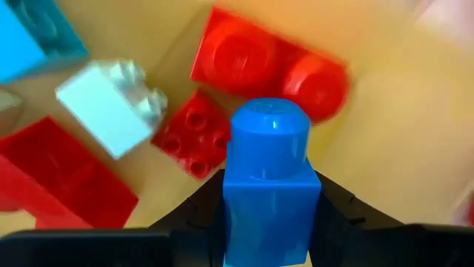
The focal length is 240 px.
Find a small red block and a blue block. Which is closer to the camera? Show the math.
Small red block: pixel (194, 133), depth ≈ 10.5 cm
Blue block: pixel (270, 178), depth ≈ 7.4 cm
Compare the depths: 7.4 < 10.5
Closer to the camera: blue block
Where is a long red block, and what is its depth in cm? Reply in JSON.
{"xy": [270, 62], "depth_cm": 8.7}
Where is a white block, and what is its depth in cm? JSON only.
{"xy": [112, 104], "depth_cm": 8.8}
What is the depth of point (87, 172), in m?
0.121
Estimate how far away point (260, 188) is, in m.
0.072
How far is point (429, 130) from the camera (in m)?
0.144
